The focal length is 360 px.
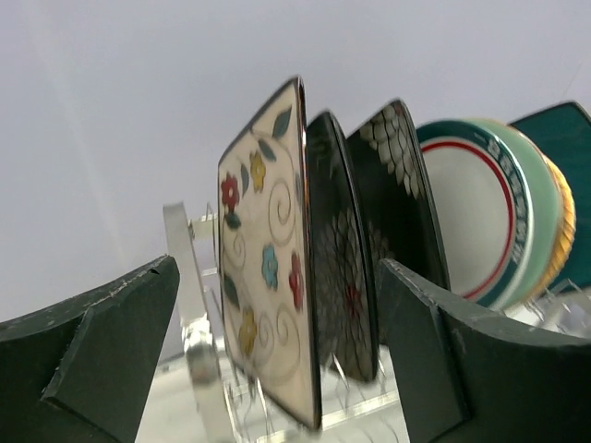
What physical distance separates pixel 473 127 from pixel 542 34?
16.48 inches

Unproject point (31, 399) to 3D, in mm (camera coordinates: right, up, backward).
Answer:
(-49, -33, -69)

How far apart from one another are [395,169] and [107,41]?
30.4cm

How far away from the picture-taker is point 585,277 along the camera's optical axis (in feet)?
1.044

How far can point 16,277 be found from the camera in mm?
449

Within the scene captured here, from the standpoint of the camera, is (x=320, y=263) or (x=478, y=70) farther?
(x=478, y=70)

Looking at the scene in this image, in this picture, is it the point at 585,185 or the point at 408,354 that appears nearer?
the point at 408,354

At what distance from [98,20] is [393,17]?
0.346 metres

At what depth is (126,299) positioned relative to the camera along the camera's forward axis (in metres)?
0.106

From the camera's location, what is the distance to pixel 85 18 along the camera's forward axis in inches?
13.20

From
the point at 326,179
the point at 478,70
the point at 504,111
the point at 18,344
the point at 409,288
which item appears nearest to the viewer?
the point at 18,344

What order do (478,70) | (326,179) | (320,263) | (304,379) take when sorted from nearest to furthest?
(304,379)
(326,179)
(320,263)
(478,70)

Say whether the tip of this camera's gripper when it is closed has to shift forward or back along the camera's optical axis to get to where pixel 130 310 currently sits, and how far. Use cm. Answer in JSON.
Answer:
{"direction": "back", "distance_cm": 4.1}

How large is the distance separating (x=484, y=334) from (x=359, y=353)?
0.633 feet

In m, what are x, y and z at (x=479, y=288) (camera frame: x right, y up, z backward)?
(0.162, -0.054, -0.305)

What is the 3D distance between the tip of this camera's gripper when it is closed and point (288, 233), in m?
0.083

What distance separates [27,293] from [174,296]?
442mm

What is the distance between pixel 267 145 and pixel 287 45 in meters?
0.240

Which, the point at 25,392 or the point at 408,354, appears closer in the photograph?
the point at 25,392

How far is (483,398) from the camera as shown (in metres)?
0.067

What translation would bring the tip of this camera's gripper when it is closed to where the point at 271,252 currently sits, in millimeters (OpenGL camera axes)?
(-6, -2, -105)

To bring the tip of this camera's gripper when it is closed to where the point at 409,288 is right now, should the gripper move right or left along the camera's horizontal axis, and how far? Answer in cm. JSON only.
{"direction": "right", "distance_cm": 4.1}

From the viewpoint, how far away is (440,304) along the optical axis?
3.64 inches

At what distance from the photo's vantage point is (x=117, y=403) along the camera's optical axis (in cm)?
10.1

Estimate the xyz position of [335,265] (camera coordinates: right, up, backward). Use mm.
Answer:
(37, -32, -284)

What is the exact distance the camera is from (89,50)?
1.152 ft

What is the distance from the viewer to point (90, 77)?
36.4cm
